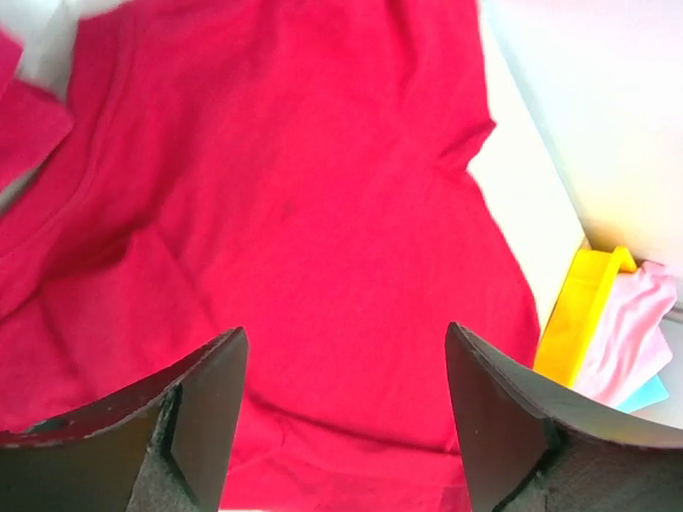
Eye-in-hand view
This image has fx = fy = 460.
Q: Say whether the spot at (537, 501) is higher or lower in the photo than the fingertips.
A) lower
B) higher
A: A
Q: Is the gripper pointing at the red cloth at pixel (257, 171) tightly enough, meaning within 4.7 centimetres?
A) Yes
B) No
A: B
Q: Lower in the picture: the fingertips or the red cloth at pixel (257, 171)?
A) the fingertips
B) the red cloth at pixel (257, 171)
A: A
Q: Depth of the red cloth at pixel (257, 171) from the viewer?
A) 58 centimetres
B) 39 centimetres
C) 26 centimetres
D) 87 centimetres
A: C
